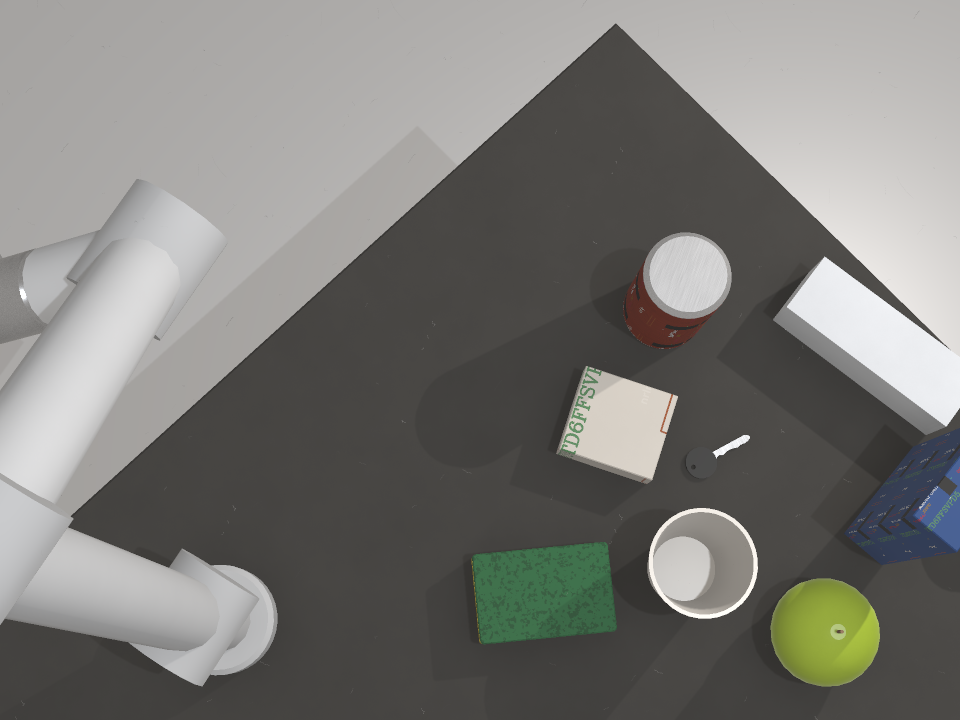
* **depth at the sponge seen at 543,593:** 111.8 cm
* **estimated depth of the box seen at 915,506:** 100.8 cm
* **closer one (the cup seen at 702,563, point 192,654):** point 192,654
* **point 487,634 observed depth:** 111.0 cm
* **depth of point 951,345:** 204.6 cm
